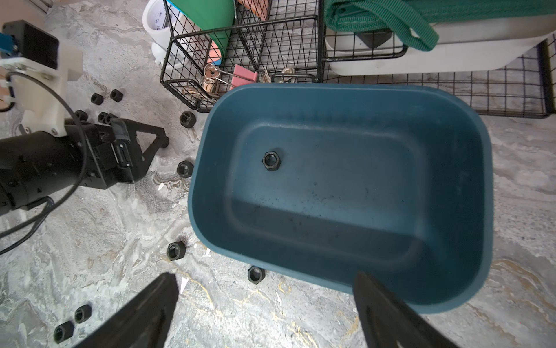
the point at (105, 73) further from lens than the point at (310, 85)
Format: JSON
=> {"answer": true}
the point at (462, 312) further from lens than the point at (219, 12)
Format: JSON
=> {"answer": false}
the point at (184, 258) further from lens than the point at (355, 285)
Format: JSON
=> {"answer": true}
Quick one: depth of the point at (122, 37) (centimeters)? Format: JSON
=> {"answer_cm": 40.1}
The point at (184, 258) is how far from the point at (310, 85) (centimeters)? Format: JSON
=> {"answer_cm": 25.2}
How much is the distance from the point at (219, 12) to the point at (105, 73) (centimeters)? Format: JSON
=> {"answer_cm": 28.6}
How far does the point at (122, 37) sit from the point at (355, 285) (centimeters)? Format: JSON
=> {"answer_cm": 55.4}
